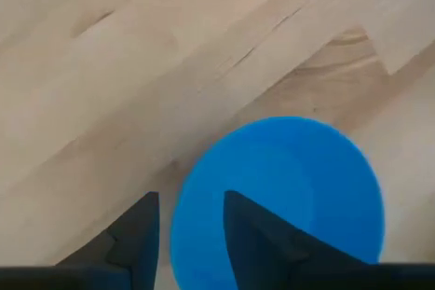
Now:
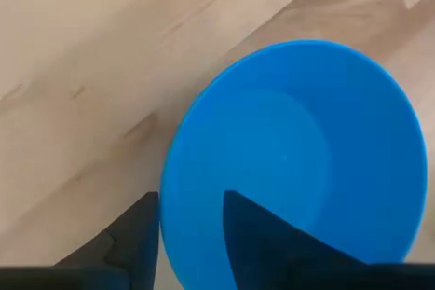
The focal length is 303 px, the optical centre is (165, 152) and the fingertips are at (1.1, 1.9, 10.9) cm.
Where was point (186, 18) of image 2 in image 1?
[204, 86]
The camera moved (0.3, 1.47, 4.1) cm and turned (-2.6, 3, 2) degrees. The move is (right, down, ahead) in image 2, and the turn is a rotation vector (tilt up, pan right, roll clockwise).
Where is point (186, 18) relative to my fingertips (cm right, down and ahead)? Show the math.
In image 1: (204, 86)
Lens distortion: small
Corrected for the turn = (204, 86) rotated by (2.6, -3, -2) degrees = (186, 71)
Shift in y = 71 - 18 = 53 px
Pixels from centre = 71 - 152 = -81 px
Depth = (focal length * move down - pixels from centre * move ahead) / shift = (303 * 1.47 - (-81) * 4.1) / 53 = (445.41 - (-332.1)) / 53 = 777.51 / 53 = 14.7 cm
Right of the camera = (x - centre x) * depth / focal length = (186 - 165) * 14.7 / 303 = 1.0 cm
Down from the camera = (y - centre y) * depth / focal length = (18 - 152) * 14.7 / 303 = -6.5 cm
From the fingertips = (right, down, depth) - fingertips = (1.0, -6.5, 14.7) - (1.1, 1.9, 10.9) = (-0.1, -8.4, 3.8) cm
Between the fingers? no
